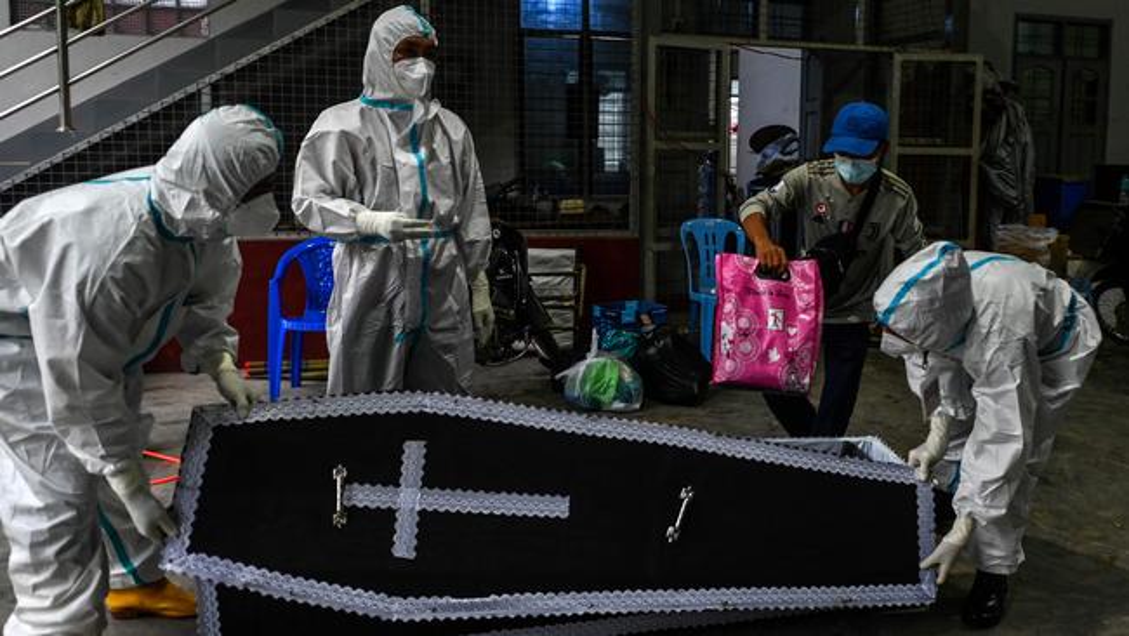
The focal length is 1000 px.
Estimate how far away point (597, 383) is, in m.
4.184
